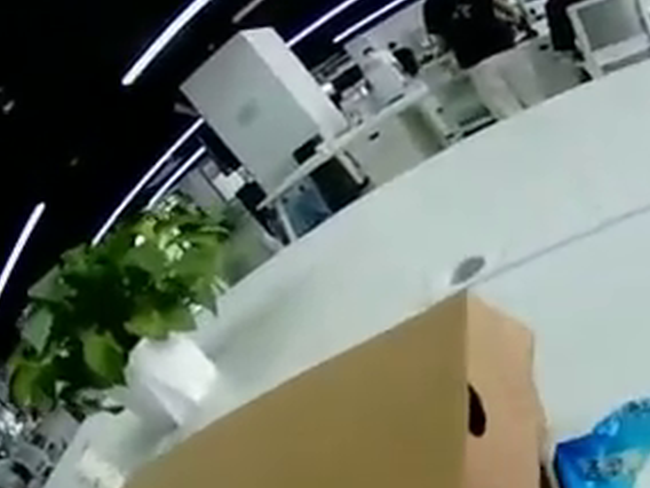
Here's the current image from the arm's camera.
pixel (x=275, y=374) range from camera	0.535 metres
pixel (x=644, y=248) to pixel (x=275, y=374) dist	0.402 metres
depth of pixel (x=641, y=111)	0.525 metres
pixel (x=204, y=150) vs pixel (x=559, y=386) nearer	Pixel (x=559, y=386)
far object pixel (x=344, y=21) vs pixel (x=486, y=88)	Pixel (x=344, y=21)
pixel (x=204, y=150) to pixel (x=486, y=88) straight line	4.331 metres
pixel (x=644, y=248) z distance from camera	0.288 metres
